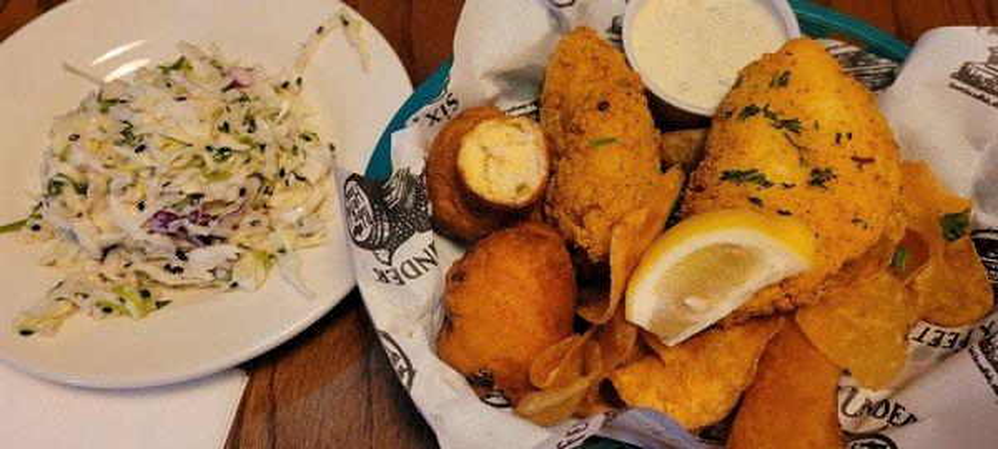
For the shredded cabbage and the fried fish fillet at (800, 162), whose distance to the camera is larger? the shredded cabbage
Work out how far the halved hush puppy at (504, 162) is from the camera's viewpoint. 45.9 centimetres
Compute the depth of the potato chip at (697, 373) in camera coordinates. 43.0 centimetres
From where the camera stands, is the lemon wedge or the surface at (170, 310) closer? the lemon wedge
